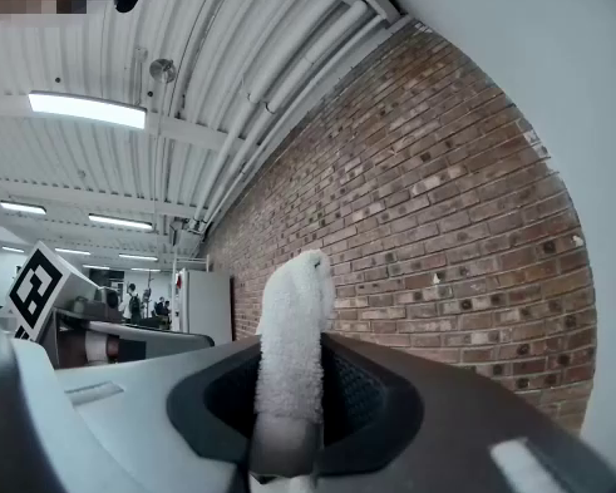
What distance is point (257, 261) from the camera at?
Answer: Somewhere near 175.7 centimeters.
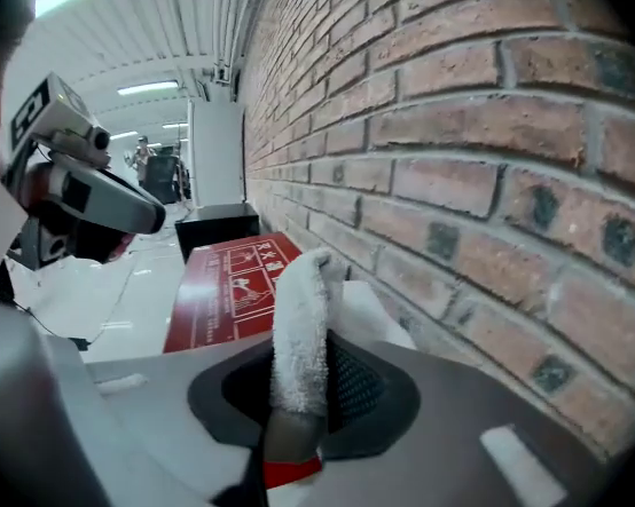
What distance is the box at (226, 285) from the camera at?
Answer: Somewhere near 20.1 centimeters.
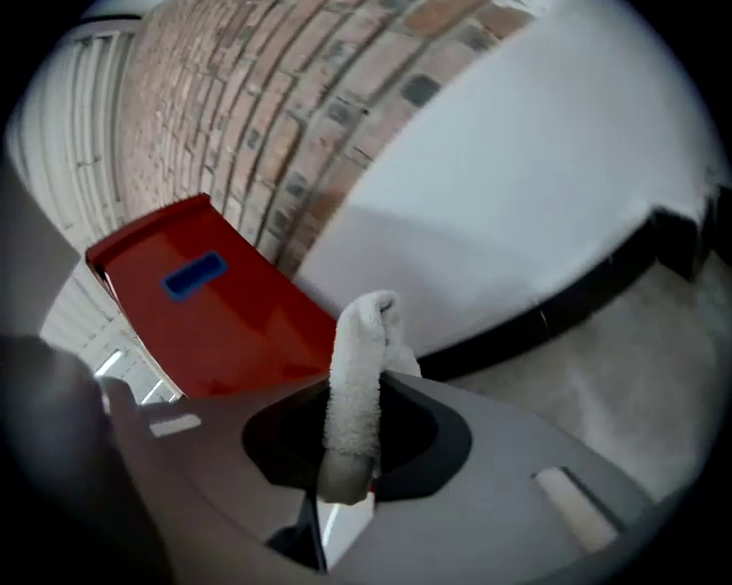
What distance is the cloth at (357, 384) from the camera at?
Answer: Somewhere near 8.4 centimeters.
